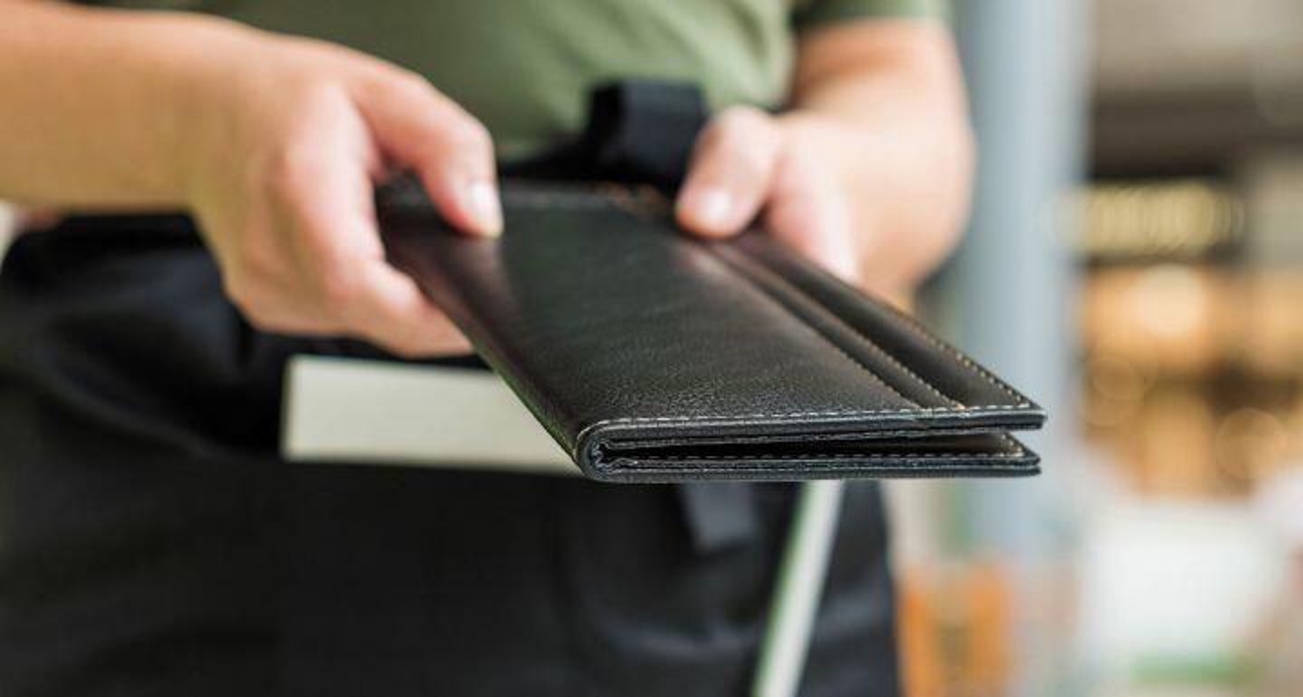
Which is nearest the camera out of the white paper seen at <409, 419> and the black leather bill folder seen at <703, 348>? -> The black leather bill folder.
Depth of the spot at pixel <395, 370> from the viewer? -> ~95.6 cm.
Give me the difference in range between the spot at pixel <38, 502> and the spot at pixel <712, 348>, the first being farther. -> ~16.7 cm.
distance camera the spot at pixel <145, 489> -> ~95.7 cm.
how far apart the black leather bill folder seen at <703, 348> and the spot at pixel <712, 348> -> ~0.3 cm.
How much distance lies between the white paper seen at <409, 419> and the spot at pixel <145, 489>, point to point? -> ~11.2 cm.
